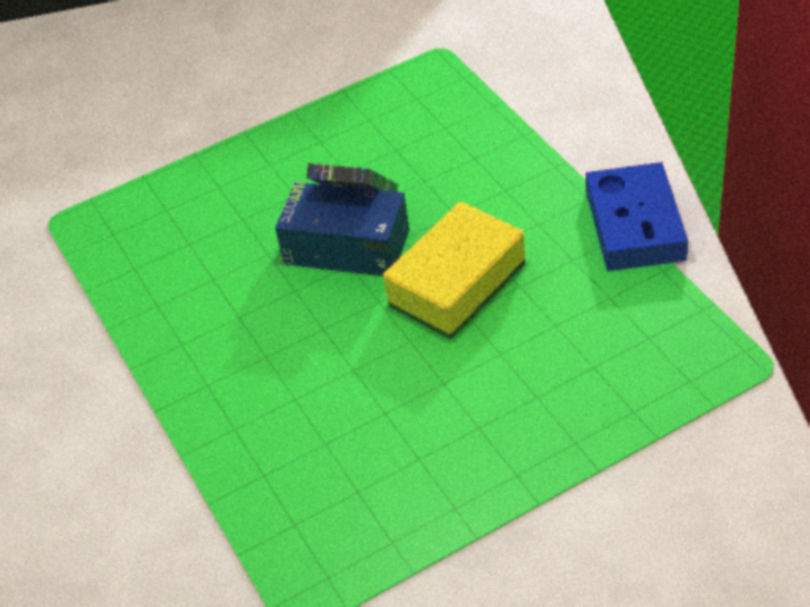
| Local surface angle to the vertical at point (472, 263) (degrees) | 90 |
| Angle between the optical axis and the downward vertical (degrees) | 43 |
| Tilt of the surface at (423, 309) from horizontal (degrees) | 90 |
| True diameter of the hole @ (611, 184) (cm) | 2 |
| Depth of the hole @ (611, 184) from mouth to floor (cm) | 1 |
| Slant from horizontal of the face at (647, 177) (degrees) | 0 |
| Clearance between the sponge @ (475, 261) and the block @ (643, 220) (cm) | 6 |
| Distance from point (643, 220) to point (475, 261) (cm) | 15 |
